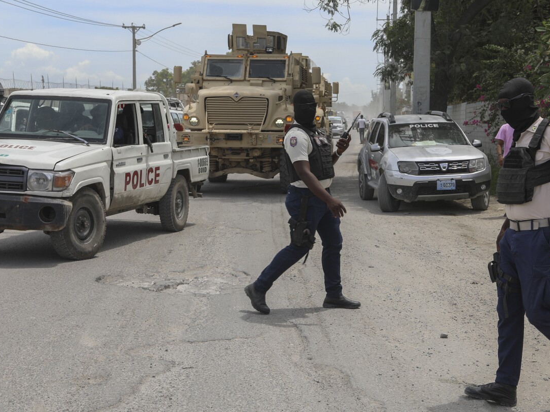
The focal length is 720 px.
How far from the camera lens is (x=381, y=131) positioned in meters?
14.6

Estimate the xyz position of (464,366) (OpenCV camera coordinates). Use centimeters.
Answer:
(126, 106, 479)

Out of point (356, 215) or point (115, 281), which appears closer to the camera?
point (115, 281)

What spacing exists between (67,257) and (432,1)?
42.2ft

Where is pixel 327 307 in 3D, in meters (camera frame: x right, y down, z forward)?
(0.46, 0.88, 6.30)

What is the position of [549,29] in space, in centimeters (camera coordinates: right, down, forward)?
(551, -354, 1453)

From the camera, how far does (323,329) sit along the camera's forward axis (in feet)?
18.4

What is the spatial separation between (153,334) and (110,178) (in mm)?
3629

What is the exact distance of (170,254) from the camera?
8776mm

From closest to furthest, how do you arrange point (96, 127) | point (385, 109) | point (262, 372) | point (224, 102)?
1. point (262, 372)
2. point (96, 127)
3. point (224, 102)
4. point (385, 109)

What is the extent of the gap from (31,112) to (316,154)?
14.9 feet

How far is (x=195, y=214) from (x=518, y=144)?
9105mm

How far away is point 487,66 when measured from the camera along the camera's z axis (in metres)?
20.7

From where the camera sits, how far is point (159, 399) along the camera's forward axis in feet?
13.7

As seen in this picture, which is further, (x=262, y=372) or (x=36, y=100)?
(x=36, y=100)

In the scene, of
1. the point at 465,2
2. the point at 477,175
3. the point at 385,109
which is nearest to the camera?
the point at 477,175

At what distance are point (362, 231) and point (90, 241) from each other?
425 centimetres

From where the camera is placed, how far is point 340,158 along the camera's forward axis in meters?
30.4

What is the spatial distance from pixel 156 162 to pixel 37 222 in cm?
254

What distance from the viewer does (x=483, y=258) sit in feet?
28.4

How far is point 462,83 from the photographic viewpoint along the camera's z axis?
23651 mm

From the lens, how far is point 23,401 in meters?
4.11

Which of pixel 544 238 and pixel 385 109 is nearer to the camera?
pixel 544 238
